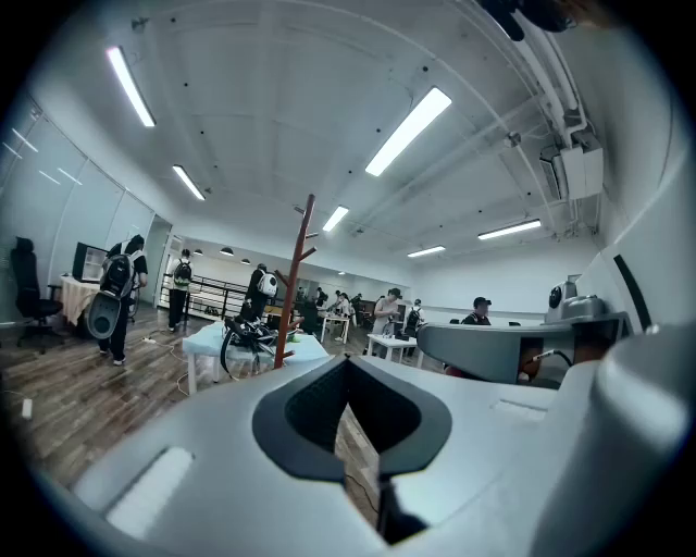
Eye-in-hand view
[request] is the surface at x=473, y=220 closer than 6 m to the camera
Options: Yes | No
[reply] Yes
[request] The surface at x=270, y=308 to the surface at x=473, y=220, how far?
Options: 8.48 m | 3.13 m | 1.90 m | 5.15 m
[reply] 5.15 m
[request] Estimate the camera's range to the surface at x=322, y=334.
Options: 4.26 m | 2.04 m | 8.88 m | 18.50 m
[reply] 4.26 m
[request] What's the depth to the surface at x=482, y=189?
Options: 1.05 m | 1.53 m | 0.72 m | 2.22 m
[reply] 2.22 m
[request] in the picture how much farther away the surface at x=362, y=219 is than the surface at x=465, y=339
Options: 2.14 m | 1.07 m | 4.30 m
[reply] 4.30 m
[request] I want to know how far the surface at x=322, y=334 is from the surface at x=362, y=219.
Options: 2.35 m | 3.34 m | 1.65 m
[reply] 3.34 m
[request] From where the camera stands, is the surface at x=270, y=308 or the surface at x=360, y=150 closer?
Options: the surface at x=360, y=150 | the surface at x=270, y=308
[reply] the surface at x=360, y=150
